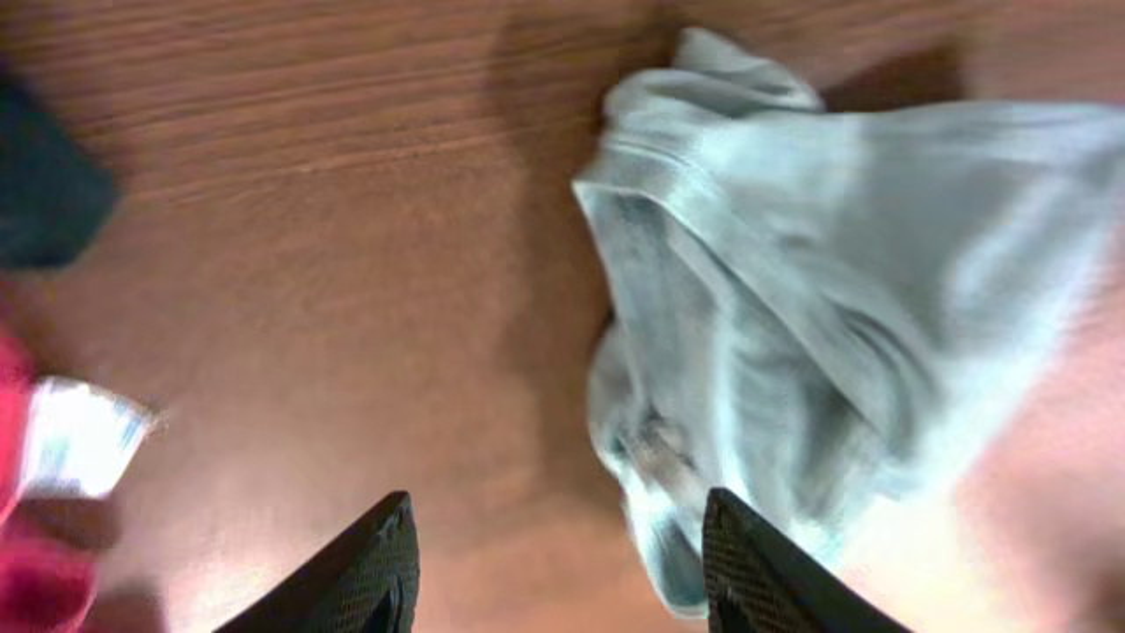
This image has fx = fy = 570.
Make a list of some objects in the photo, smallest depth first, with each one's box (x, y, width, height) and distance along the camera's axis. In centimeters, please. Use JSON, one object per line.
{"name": "black object", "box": [0, 72, 118, 197], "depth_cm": 16.3}
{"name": "gray cloth", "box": [575, 30, 550, 587], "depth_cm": 21.2}

